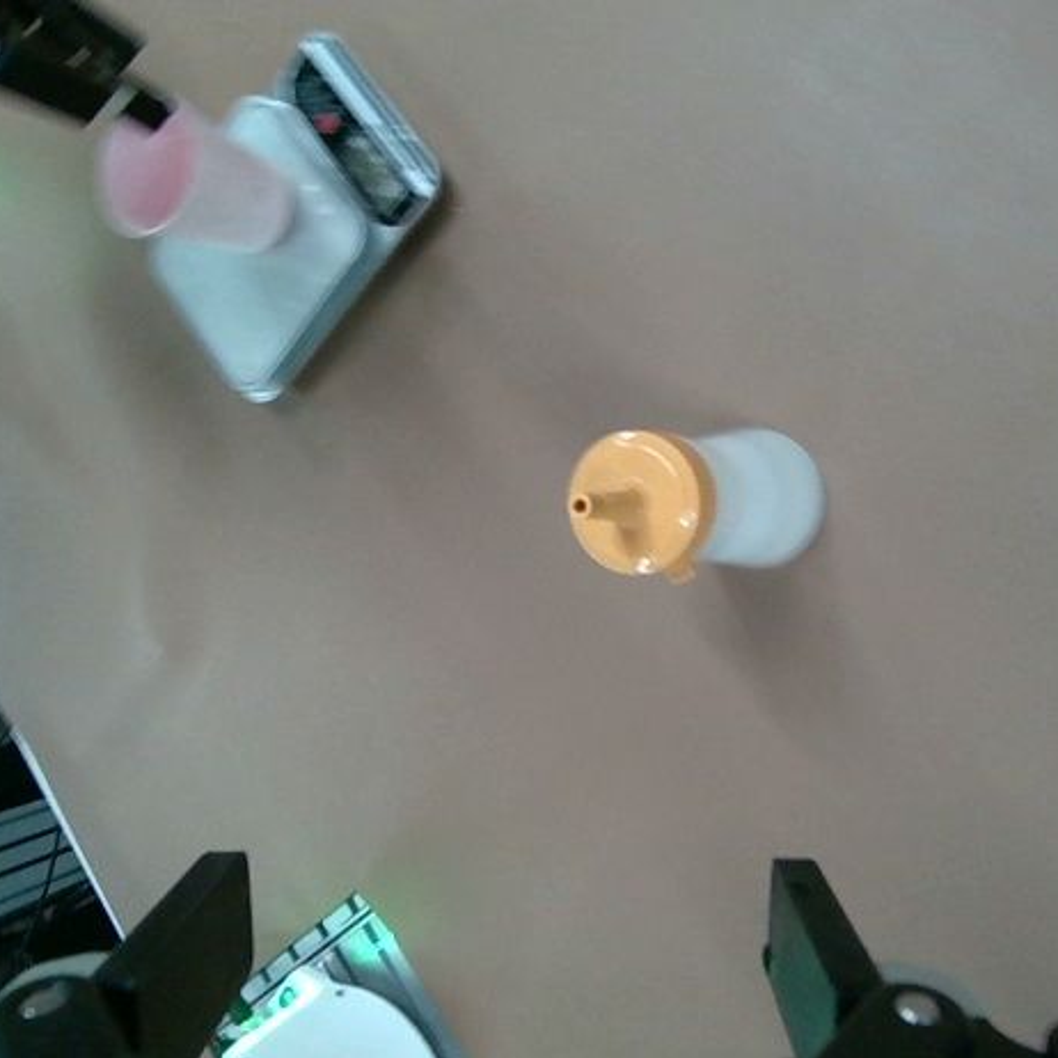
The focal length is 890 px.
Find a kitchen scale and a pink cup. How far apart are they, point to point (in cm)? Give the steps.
Kitchen scale: pixel (262, 310), depth ≈ 57.1 cm
Pink cup: pixel (186, 182), depth ≈ 48.5 cm
Difference across the image ≈ 4.9 cm
Depth difference = 57.1 − 48.5 = 8.6 cm
Total distance = √(difference across the image² + depth difference²) = √(4.9² + 8.6²) = 9.9 cm
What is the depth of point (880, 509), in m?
0.436
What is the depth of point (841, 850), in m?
0.456
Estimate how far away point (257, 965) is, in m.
0.671
